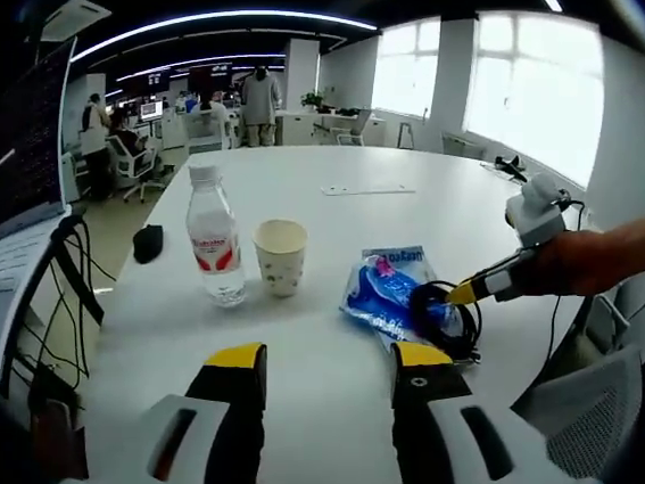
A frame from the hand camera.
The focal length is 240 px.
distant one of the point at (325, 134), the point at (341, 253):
point at (325, 134)
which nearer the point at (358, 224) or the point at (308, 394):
point at (308, 394)
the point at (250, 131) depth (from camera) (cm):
263.6
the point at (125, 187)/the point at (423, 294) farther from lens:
point at (125, 187)
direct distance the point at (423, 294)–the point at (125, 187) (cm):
347.5
